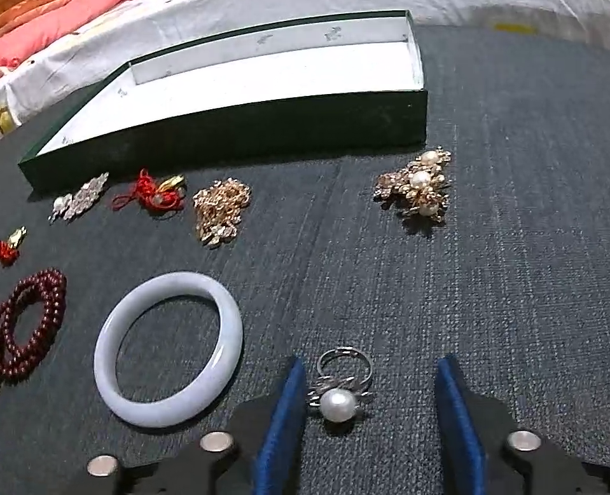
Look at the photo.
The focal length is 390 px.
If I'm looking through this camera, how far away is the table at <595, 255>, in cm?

13.8

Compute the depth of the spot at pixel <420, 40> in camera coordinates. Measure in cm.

38.4

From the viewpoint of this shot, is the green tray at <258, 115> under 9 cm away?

no

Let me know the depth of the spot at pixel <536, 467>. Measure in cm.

5.6

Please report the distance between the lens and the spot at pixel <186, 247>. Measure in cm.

19.3

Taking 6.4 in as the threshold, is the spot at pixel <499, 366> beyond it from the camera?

no

